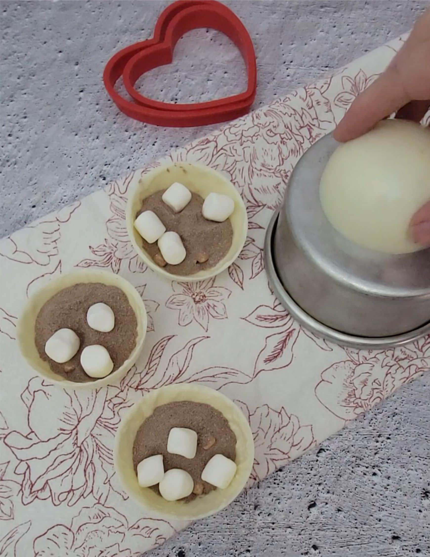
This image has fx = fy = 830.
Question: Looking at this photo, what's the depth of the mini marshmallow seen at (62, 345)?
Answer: 36.4 cm

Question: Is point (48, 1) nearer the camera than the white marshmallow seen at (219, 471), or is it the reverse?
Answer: The white marshmallow seen at (219, 471)

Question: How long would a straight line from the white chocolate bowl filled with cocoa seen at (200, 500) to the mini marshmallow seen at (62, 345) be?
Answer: 8.9 cm

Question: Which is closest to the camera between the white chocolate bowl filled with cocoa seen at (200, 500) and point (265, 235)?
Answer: The white chocolate bowl filled with cocoa seen at (200, 500)

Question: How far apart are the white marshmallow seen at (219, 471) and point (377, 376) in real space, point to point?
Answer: 9.4 cm

